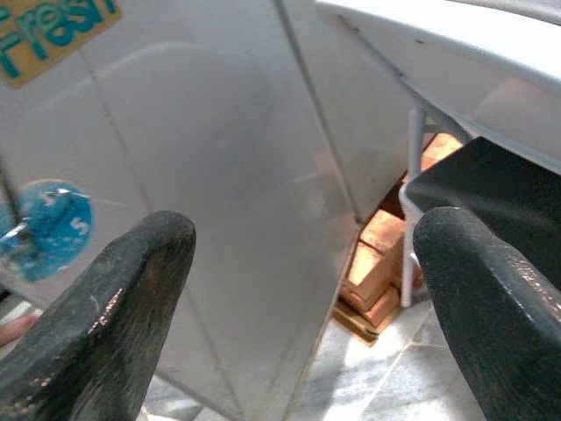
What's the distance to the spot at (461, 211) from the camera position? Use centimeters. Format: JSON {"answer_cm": 8.9}
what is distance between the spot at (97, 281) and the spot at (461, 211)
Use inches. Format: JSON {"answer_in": 3.3}
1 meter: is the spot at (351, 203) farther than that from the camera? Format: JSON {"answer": false}
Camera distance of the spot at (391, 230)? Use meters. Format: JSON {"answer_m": 0.801}
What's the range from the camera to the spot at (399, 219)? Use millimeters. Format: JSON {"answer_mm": 813}
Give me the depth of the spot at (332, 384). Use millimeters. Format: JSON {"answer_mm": 804}
